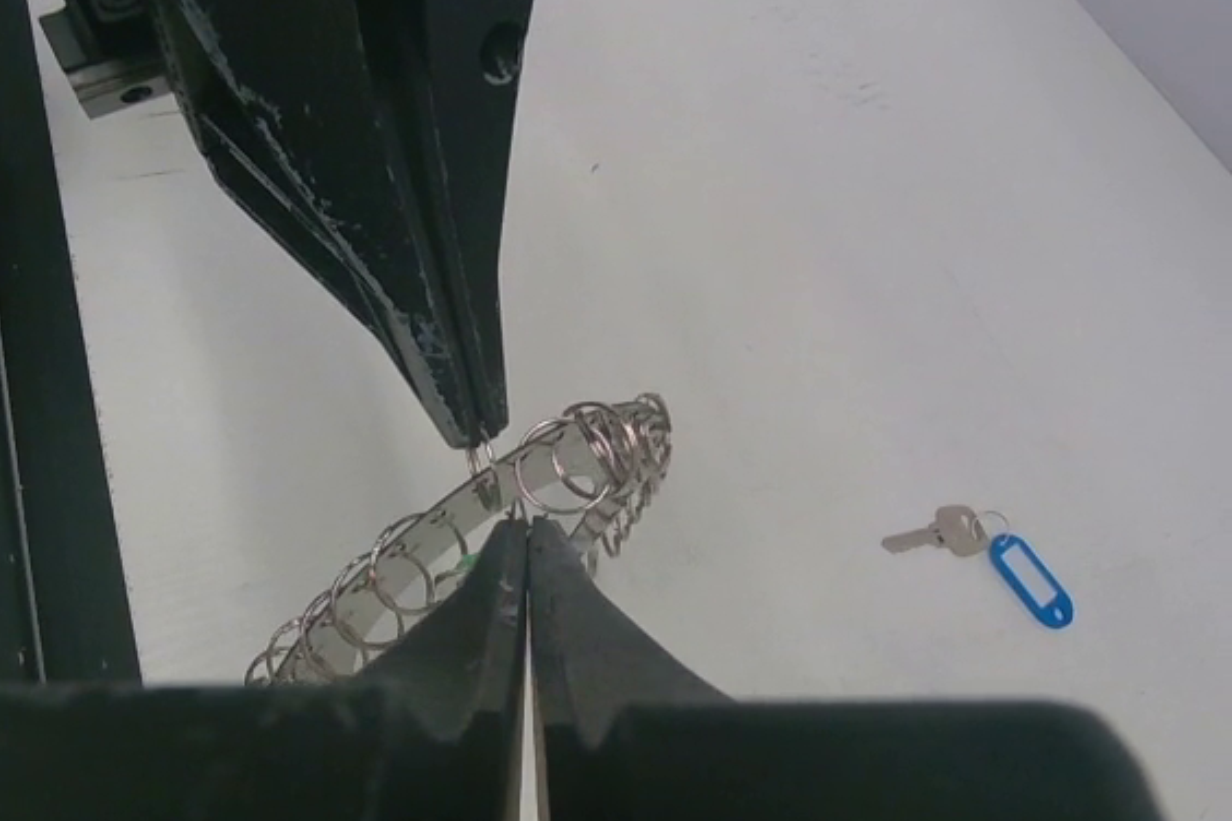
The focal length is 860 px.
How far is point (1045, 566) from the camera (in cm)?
39.9
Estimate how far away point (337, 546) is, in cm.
35.4
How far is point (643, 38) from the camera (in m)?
0.531
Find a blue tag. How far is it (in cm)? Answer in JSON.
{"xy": [1016, 562], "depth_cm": 39.7}
